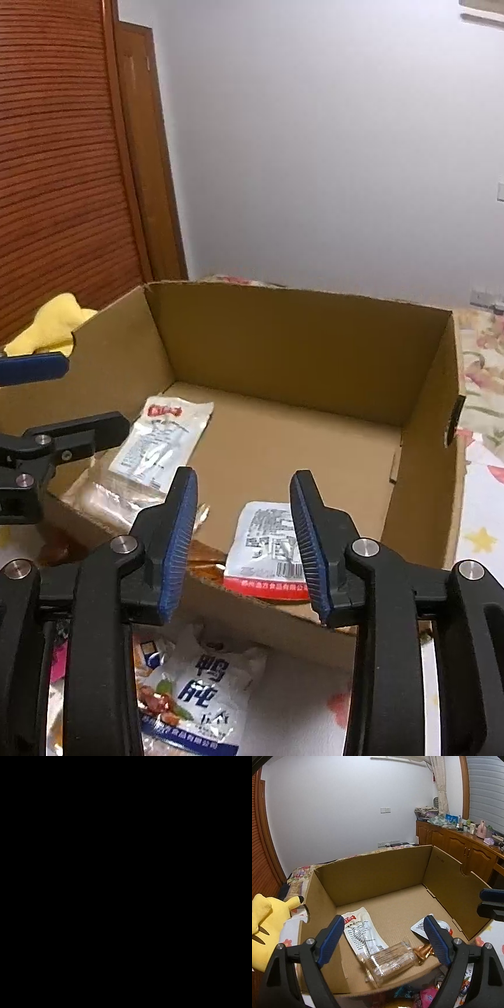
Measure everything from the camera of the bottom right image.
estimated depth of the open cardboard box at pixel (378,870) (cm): 28
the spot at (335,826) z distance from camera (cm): 162
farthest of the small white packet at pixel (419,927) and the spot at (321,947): small white packet at pixel (419,927)
